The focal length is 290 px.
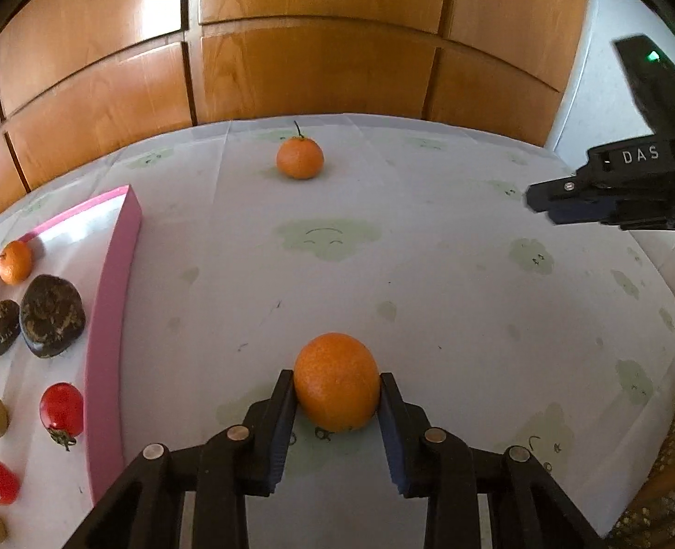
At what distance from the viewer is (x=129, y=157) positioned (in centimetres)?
28.0

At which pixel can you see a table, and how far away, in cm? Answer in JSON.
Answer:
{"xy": [454, 278], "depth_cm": 18.0}

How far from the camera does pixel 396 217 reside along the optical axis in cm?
21.8

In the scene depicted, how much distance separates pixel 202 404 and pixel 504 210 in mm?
304

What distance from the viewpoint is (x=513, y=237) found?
22.6 cm

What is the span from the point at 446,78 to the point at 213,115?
0.39 metres

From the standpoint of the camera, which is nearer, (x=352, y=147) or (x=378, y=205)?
(x=378, y=205)

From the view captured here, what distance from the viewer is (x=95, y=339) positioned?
0.296 ft

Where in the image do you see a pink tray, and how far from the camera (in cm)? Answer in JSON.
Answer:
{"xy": [112, 306], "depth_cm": 11.6}

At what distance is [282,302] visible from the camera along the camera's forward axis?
6.04 inches

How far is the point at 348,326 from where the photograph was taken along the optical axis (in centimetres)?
14.7

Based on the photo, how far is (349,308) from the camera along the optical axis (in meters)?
0.15

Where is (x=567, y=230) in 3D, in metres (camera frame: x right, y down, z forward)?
(0.280, -0.063, 0.263)

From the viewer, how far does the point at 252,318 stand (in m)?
0.14

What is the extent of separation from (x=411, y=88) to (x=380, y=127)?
0.14 meters

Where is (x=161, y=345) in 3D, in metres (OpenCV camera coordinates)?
(-0.092, 0.035, 0.126)

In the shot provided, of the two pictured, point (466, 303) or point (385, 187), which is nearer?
point (466, 303)

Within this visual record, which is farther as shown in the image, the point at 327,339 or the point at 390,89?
the point at 390,89

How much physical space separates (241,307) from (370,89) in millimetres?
418

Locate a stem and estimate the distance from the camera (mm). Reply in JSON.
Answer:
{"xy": [298, 129], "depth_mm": 329}
